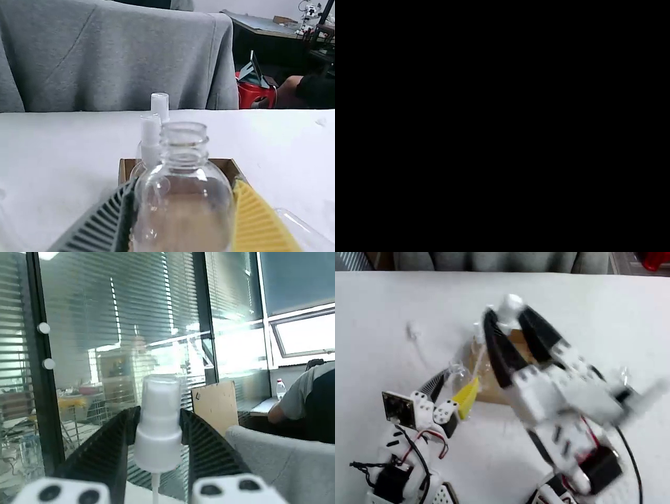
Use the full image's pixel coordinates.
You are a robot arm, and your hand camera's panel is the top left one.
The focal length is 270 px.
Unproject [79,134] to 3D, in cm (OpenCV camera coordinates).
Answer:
(-14.9, 1.4, 45.6)

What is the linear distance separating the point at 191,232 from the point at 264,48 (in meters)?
1.934

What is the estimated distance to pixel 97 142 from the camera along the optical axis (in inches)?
17.56

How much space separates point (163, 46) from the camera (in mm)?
483

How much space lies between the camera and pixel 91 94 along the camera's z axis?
0.482 meters

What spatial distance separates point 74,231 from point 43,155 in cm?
34.4

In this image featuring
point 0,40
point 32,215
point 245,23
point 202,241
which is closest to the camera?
point 202,241

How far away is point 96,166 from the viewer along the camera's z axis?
0.398 metres

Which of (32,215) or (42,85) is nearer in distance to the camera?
(32,215)

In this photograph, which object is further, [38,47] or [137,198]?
[38,47]

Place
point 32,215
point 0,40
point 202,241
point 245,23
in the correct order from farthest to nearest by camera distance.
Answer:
point 245,23 → point 0,40 → point 32,215 → point 202,241

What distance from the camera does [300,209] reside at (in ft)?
1.254

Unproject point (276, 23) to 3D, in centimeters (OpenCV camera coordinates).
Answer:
(85.2, -79.9, 209.3)

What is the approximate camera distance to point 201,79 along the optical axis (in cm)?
56.3

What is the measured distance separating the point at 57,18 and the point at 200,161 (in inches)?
14.96

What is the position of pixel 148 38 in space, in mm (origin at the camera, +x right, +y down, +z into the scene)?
(-32, -150, 463)

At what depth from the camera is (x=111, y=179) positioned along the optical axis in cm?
38.0

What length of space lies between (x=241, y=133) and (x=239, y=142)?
0.119ft

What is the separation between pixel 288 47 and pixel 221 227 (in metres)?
1.989

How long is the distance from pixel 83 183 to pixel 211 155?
0.710ft

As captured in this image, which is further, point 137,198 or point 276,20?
point 276,20

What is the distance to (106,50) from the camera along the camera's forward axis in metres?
0.443

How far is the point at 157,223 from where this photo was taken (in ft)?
0.354
